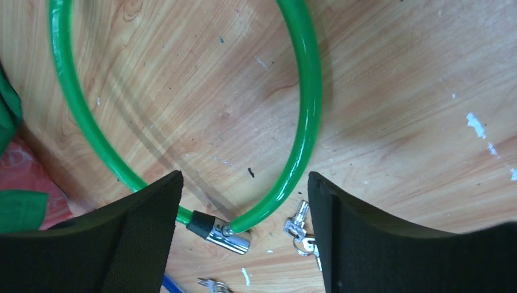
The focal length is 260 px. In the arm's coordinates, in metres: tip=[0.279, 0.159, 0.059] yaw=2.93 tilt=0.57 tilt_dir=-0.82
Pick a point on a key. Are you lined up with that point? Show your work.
Key: pixel (295, 231)
Going straight down, the gripper lands at: (276, 144)
Offset right in the picture ≈ 0.021 m
Offset up in the picture ≈ -0.076 m
Picture right, in the arm's axes = (cos(yaw), sin(yaw)) = (cos(2.93), sin(2.93)) = (-0.978, 0.210)
Picture up, in the arm's axes = (-sin(yaw), cos(yaw)) = (-0.210, -0.978)
Move = offset right · picture right + offset up · picture up = 0.021 · (-0.978, 0.210) + (-0.076) · (-0.210, -0.978) = (-0.005, 0.079) m
New position = tip + move = (0.279, 0.159) + (-0.005, 0.079) = (0.274, 0.238) m
Distance to move = √((-0.005)² + 0.079²) = 0.079 m
Lined up (within 0.02 m)? 0.079 ≥ 0.02, so no
